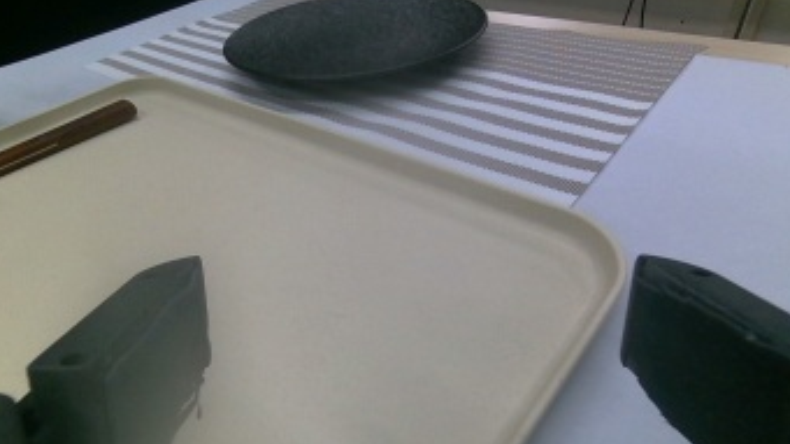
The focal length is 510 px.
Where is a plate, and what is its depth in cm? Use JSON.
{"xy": [349, 36], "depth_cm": 42.9}
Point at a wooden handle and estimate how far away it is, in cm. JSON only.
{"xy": [110, 115], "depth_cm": 34.4}
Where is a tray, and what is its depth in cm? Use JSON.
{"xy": [412, 289], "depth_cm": 19.9}
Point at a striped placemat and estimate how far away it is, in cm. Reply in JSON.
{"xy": [519, 115], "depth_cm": 30.5}
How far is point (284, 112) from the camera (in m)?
0.341
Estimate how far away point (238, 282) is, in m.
0.213
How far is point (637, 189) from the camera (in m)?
0.237
